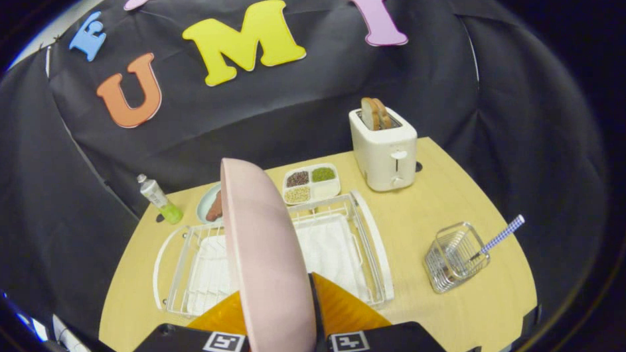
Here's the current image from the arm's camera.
Estimate the camera's range to the pale wooden table at [444, 215]. ~16.5 inches
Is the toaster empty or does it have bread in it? The toaster has bread sticking out of the top.
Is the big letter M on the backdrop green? No, the letter M on the backdrop is yellow.
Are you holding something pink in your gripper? Yes, you have a pale pink item in your gripper.
Estimate depth: the white two-slot toaster at [384, 148]. ~17.3 inches
